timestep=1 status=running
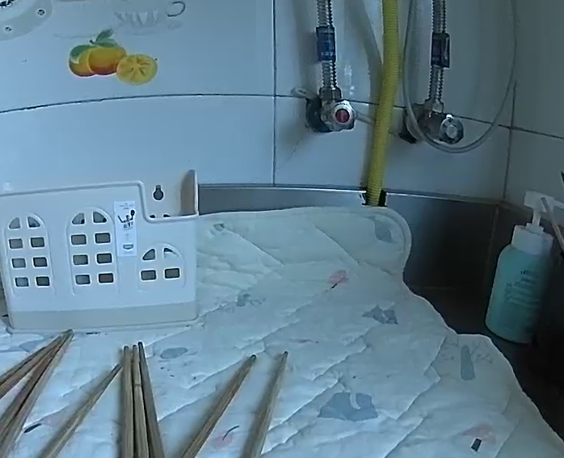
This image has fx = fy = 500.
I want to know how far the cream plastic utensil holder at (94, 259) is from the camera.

About 430 mm.

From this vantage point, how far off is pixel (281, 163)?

About 600 mm.

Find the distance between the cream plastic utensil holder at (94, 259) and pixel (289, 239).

About 234 mm.

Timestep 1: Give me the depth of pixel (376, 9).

About 574 mm.

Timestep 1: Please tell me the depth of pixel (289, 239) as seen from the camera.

About 582 mm.

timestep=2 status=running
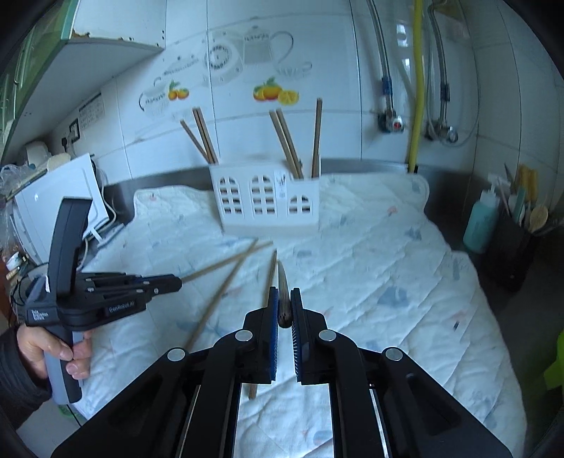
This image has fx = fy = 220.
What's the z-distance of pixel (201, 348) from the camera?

About 212 mm.

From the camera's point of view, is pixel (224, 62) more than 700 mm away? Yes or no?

No.

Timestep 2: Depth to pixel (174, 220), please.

About 501 mm.

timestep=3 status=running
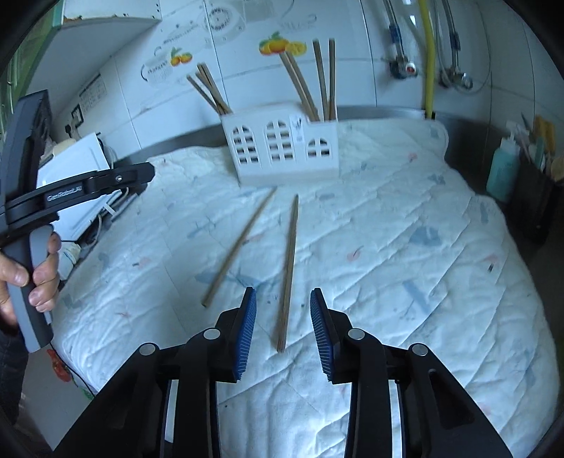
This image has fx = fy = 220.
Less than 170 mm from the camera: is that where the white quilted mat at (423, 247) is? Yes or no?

No.

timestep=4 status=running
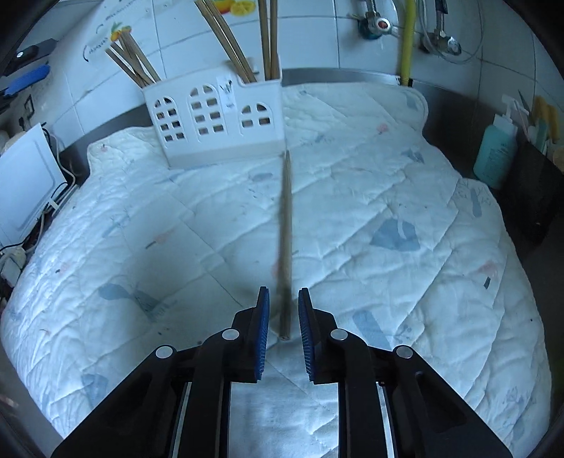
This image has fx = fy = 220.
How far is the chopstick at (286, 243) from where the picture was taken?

About 171 mm.

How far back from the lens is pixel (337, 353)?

About 66 mm.

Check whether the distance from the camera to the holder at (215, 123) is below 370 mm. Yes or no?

Yes.

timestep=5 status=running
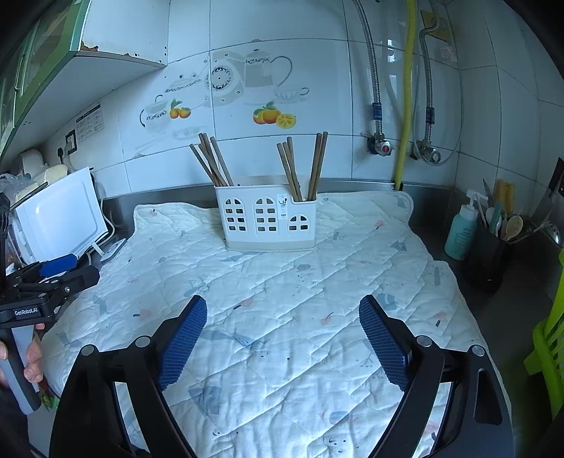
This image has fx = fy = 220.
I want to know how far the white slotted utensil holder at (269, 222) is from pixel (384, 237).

About 269 mm.

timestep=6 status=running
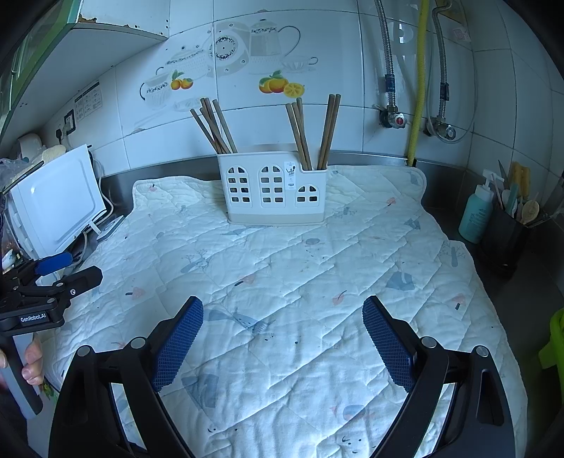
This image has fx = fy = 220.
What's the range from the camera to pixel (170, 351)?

About 71 mm.

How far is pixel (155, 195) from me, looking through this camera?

About 526 mm.

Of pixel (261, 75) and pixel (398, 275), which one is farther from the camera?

Pixel (261, 75).

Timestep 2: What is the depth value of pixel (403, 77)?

About 315 mm.

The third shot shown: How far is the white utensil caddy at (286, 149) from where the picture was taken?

About 339 mm.

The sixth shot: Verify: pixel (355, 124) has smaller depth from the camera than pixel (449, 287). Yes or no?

No.

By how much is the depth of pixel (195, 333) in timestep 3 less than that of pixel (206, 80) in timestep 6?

198 mm.

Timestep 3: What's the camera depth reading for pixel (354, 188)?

About 332 mm.

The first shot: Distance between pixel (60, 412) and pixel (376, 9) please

About 560 mm.

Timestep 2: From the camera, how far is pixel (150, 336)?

About 222 mm.

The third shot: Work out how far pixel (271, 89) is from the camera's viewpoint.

About 393 mm.

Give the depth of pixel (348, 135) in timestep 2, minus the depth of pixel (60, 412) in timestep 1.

109 mm.

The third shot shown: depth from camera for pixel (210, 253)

About 272 mm.

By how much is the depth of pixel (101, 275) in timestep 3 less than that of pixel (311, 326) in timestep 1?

199 mm.

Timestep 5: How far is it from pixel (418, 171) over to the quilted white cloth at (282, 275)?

About 441 mm.

